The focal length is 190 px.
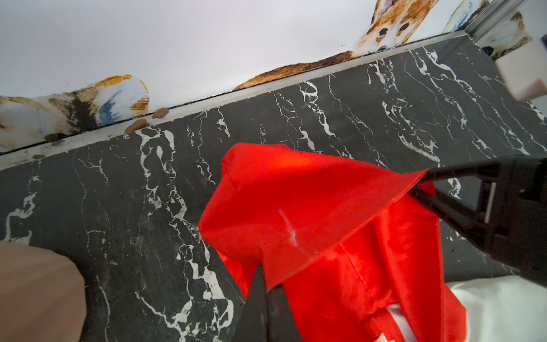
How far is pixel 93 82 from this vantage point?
19.3 cm

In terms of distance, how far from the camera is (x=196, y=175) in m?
0.214

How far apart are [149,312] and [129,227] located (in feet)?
0.508

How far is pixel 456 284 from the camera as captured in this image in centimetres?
20.6

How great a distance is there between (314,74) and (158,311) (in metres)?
0.310

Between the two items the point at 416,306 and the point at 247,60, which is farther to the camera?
the point at 247,60

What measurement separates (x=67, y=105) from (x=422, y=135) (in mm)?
440

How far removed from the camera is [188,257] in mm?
186

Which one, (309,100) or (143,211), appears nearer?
(143,211)

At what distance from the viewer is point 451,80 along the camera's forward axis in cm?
32.2

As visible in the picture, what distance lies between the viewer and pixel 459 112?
29.9 centimetres

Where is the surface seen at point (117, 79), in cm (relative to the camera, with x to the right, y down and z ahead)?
(-15.8, -8.6, 20.0)

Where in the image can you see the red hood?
(311,207)

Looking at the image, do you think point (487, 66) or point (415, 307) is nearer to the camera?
point (415, 307)

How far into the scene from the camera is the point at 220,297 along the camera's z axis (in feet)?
0.586

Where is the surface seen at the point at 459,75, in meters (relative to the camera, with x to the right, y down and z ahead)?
(0.331, -0.148, 0.329)

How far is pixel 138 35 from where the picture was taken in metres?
0.175

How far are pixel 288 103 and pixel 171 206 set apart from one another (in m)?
0.186
